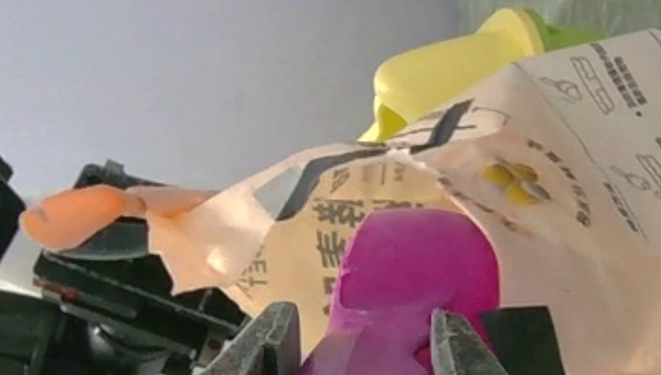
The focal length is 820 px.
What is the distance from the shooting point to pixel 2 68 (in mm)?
921

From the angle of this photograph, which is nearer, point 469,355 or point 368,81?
point 469,355

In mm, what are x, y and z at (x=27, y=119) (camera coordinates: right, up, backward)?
(-325, 72, -919)

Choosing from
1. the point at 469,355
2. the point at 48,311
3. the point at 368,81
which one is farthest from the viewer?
the point at 368,81

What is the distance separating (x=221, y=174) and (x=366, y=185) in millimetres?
690

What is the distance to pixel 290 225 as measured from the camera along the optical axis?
0.875 ft

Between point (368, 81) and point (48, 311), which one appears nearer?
point (48, 311)

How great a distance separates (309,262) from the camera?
0.852ft

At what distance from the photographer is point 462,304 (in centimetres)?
17.2

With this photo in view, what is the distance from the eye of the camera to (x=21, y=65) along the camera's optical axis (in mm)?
922

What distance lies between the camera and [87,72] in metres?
0.93

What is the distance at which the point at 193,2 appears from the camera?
938mm

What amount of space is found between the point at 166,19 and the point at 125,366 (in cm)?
54.8

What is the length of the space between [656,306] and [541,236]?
3.9 cm

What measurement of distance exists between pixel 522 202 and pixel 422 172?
0.03 meters

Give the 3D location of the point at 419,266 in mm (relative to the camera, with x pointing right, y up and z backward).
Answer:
(19, -17, -176)

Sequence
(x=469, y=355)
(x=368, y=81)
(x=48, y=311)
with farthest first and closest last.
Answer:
1. (x=368, y=81)
2. (x=48, y=311)
3. (x=469, y=355)

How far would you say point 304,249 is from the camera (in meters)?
0.26

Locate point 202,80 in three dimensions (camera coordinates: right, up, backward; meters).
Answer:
(-0.140, 0.119, -0.932)

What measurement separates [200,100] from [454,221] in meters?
0.77

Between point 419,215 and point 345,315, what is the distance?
38mm

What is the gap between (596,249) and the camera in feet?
0.73
